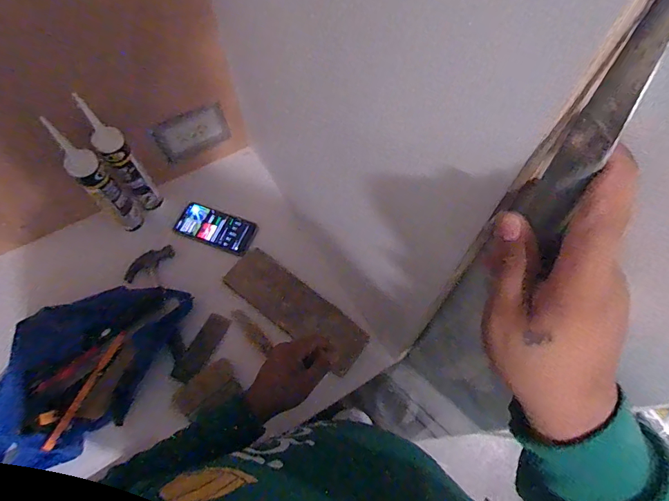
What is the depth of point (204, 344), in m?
0.725
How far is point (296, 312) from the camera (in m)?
0.758
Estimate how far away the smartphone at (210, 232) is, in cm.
84.4
